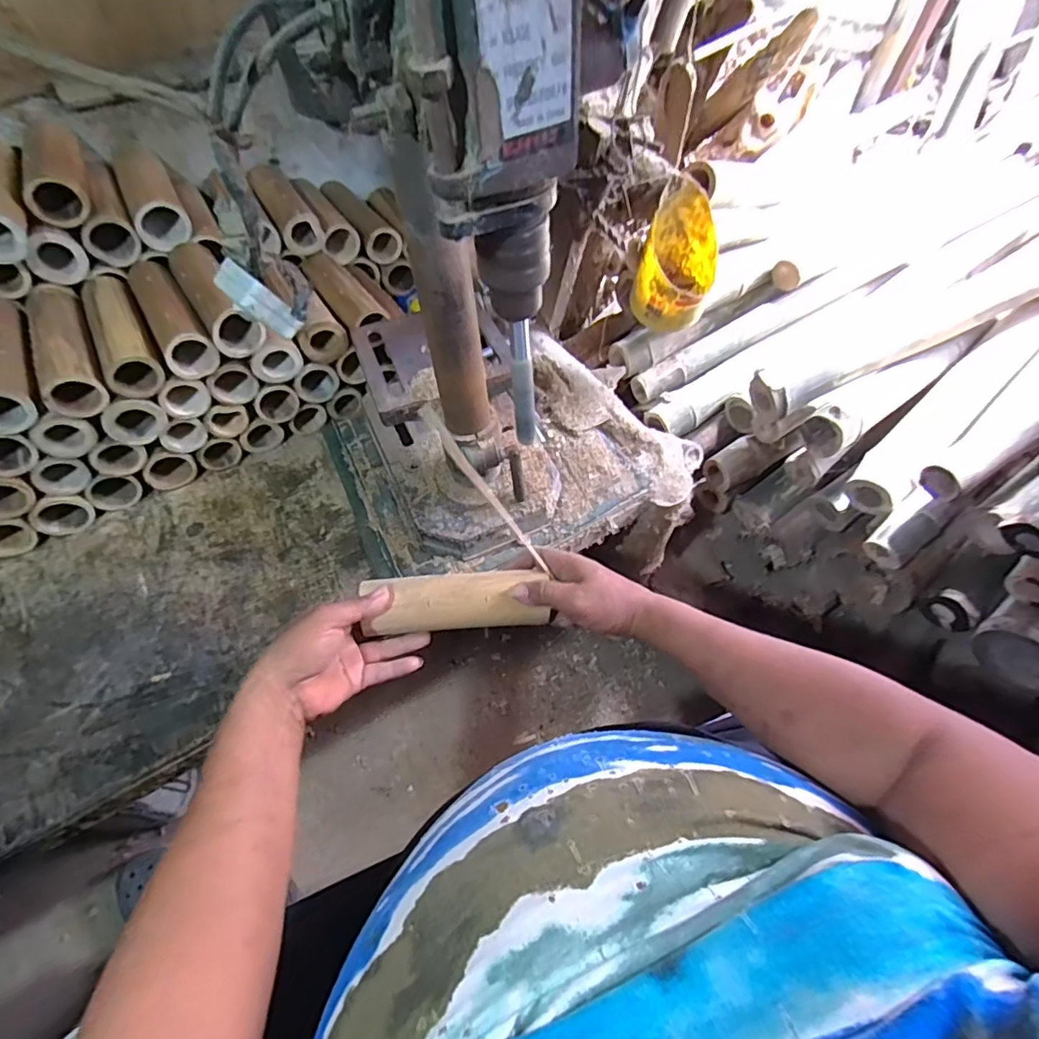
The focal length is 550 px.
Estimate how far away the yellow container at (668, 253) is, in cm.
65.8
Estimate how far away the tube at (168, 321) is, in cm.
62.9
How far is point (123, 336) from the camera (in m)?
0.590
